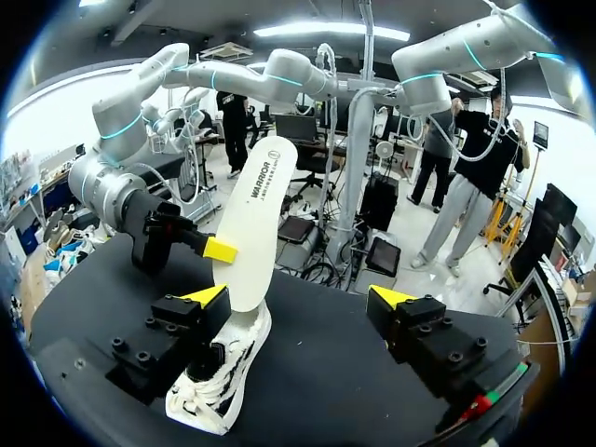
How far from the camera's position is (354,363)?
0.234 metres

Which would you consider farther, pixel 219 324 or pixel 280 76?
pixel 280 76

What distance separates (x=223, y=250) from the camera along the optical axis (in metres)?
0.230

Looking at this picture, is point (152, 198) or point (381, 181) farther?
point (381, 181)

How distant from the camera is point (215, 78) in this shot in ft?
1.363

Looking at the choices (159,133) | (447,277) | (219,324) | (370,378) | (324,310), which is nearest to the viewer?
(219,324)

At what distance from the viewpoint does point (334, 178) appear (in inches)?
110.61

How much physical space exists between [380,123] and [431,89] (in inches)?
22.64

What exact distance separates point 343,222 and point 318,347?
0.925 meters

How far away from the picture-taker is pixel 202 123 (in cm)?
204.4

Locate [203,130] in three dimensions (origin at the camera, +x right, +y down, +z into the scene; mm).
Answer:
(-1155, -1057, 1991)

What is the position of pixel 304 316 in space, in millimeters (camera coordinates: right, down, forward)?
(7, 168, 312)

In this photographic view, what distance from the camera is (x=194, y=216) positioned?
5.537ft

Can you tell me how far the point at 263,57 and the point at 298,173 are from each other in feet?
12.071

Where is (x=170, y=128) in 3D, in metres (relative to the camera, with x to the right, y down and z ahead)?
(-1.279, -0.893, 1.496)

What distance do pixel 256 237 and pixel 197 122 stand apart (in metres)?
1.701

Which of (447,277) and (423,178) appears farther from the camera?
(423,178)

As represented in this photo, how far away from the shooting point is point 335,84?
2.374 feet

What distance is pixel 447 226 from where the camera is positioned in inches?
49.49

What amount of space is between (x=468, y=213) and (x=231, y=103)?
3.027 m

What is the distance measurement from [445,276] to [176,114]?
2.545 m

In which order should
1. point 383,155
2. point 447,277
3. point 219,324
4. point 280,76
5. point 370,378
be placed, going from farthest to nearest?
point 383,155 → point 447,277 → point 280,76 → point 370,378 → point 219,324

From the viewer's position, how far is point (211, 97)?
11.269ft
